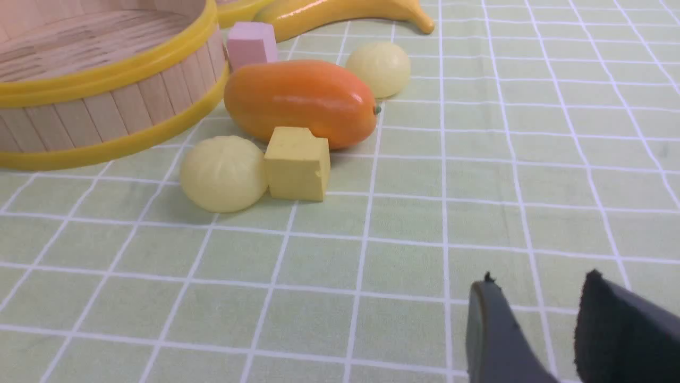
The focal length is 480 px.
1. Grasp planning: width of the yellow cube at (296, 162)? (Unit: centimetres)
roughly 4.3 centimetres
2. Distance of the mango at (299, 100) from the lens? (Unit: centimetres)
roughly 31.1 centimetres
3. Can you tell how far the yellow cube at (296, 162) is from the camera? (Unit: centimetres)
roughly 28.7 centimetres
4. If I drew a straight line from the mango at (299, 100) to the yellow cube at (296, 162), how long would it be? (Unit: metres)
roughly 0.048 metres
